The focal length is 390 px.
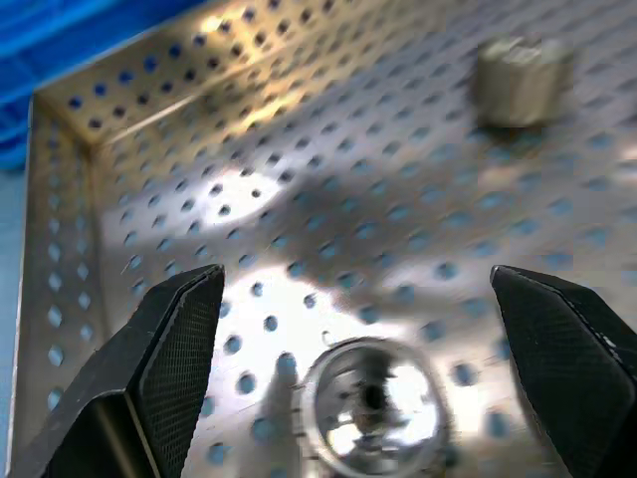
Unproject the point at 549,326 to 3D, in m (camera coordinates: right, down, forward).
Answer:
(0.047, 0.016, 0.078)

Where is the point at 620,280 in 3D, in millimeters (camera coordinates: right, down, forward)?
(91, 10, 116)

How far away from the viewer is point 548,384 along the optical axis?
7.7 cm

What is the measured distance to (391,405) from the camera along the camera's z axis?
101 millimetres

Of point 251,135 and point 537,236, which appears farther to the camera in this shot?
point 251,135

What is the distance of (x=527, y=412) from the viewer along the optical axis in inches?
3.94

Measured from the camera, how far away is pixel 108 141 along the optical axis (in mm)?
220

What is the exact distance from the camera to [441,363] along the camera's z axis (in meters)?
0.112

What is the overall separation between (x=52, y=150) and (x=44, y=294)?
3.51 inches

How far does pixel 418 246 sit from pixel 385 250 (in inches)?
0.45

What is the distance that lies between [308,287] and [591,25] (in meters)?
0.184

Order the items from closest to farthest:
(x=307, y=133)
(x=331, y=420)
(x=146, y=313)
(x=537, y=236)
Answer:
1. (x=146, y=313)
2. (x=331, y=420)
3. (x=537, y=236)
4. (x=307, y=133)

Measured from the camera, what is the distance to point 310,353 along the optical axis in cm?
12.4

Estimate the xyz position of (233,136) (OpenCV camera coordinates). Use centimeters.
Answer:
(-4.1, -5.5, 20.0)

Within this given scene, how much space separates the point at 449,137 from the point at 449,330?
0.280ft

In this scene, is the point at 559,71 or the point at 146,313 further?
the point at 559,71

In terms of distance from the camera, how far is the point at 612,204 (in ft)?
0.427

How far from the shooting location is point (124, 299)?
0.158 m

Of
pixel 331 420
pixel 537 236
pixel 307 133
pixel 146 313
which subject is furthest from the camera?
pixel 307 133

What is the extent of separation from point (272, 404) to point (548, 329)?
0.252 feet

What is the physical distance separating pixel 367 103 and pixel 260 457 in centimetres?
15.7

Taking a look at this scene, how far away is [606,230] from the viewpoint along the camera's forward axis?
4.94 inches

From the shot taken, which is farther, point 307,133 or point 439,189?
point 307,133
